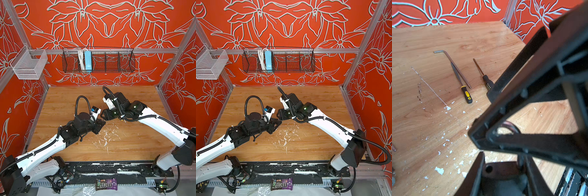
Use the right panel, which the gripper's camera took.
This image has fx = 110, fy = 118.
From the viewpoint of this photo, the yellow-handled file located at <466, 94> is 0.350 m away.
Ranking the screwdriver located at <484, 76> and the surface at <451, 39> by depth, the farther comes out as the surface at <451, 39>.
The surface at <441, 83> appears at a camera distance of 0.368 m.
